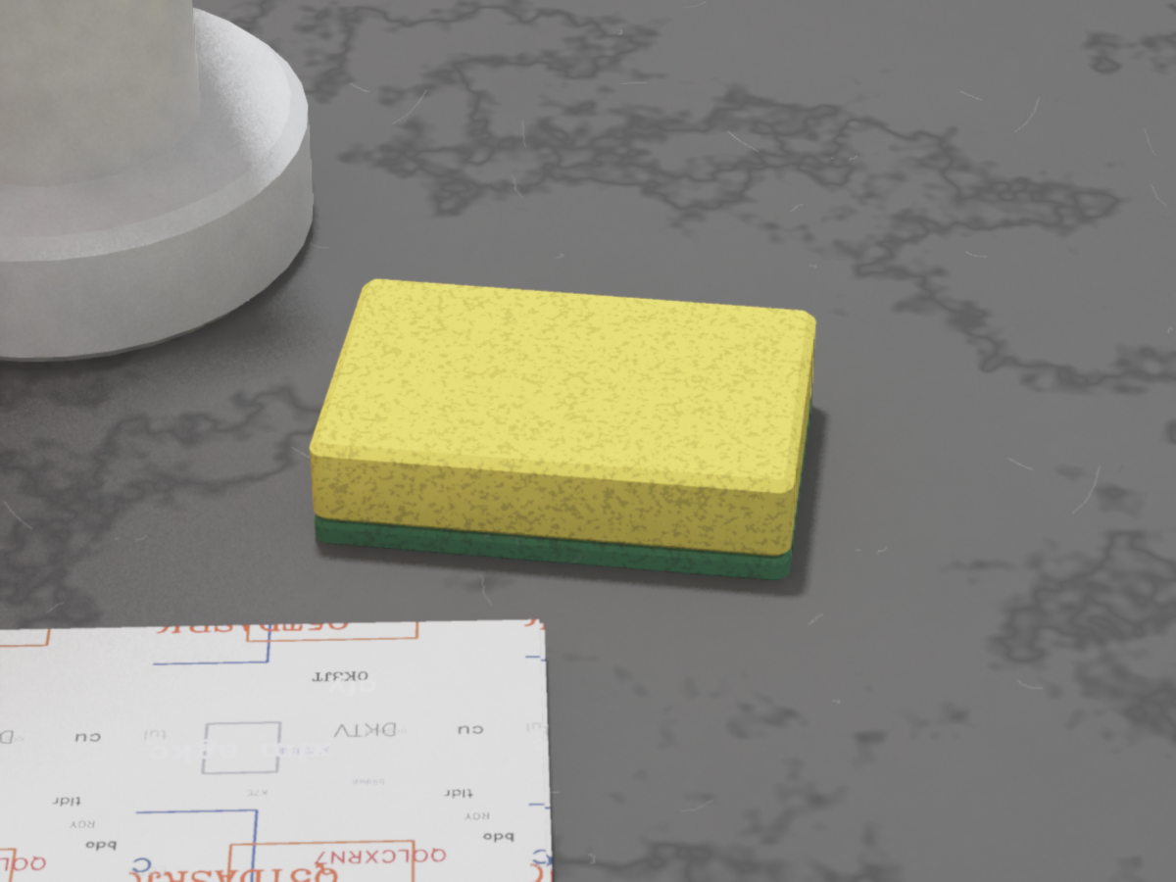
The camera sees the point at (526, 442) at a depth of 71.7cm.
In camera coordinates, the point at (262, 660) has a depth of 68.5cm.
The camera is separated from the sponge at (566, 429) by 72.1cm.
